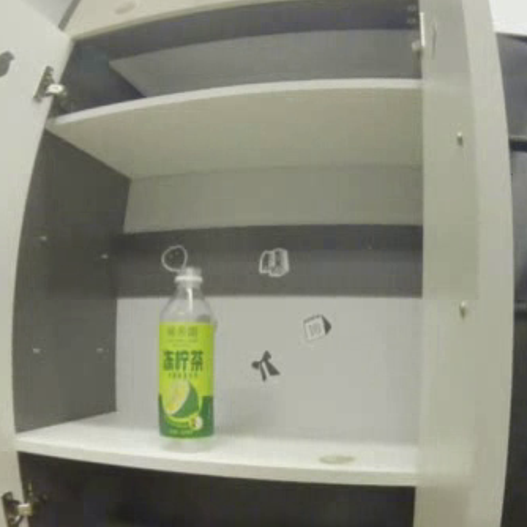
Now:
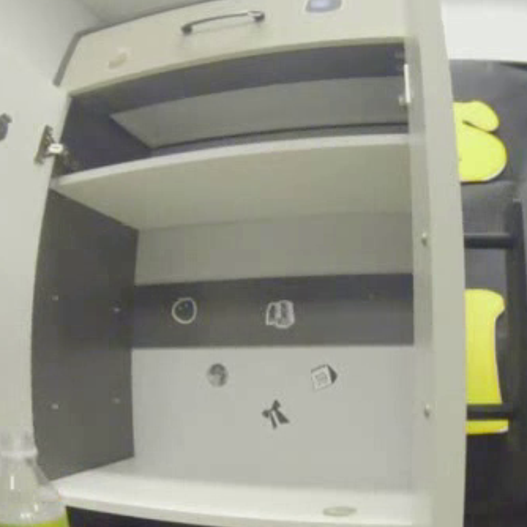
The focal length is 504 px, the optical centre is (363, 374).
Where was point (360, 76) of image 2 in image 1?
[372, 28]
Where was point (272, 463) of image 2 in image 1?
[261, 413]
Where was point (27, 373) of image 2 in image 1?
[10, 314]
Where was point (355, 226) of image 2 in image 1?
[356, 176]
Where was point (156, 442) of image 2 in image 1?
[139, 393]
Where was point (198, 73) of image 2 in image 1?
[206, 19]
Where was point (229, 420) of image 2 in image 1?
[216, 370]
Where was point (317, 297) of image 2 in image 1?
[313, 247]
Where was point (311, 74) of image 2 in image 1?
[320, 24]
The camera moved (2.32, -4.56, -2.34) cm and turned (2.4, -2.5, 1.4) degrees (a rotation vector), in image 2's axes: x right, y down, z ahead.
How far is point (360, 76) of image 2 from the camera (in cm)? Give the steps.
In image 1: (372, 28)
Lens distortion: too large to triangulate
Depth by eye ≈ 55.4 cm
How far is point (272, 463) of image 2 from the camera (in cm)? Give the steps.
In image 1: (261, 413)
Lens distortion: too large to triangulate
Depth by eye ≈ 72.6 cm
